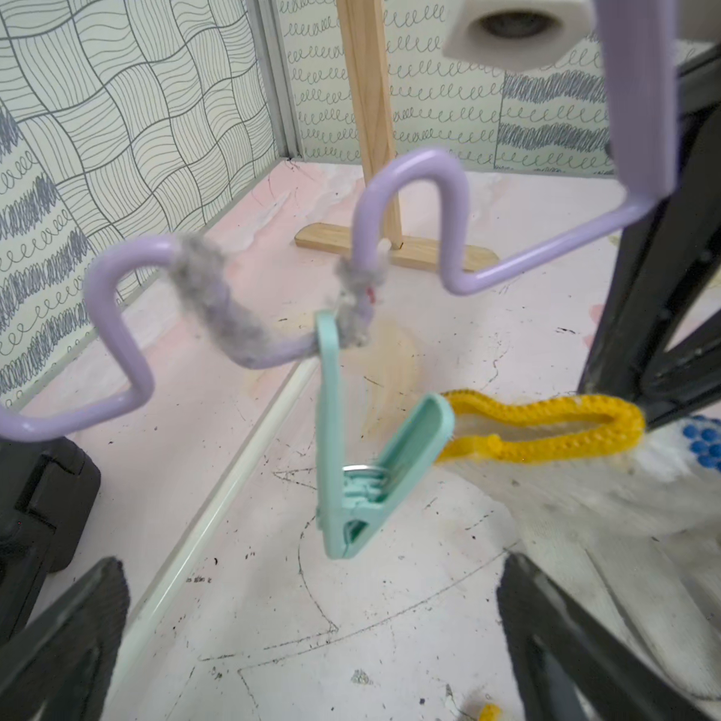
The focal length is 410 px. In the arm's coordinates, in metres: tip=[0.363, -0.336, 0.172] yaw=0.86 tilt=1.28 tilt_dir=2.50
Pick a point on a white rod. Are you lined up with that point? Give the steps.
White rod: pixel (154, 604)
Going straight down, the gripper lands at: (380, 697)
Gap right in the picture ≈ -0.118 m
Gap up in the picture ≈ 0.038 m
Picture right, in the arm's axes = (cos(yaw), sin(yaw)) = (cos(0.86), sin(0.86)) = (0.652, 0.758)
Picture up, in the arm's axes = (-sin(yaw), cos(yaw)) = (-0.758, 0.652)
Move = gap right × picture right + gap up × picture up = -0.118 × (0.652, 0.758) + 0.038 × (-0.758, 0.652) = (-0.106, -0.065) m
Goal = tip + move = (0.363, -0.336) + (-0.106, -0.065) = (0.257, -0.401) m
Length of the move = √((-0.106)² + (-0.065)²) = 0.124 m
Lined up (within 0.02 m)? 0.124 ≥ 0.02, so no
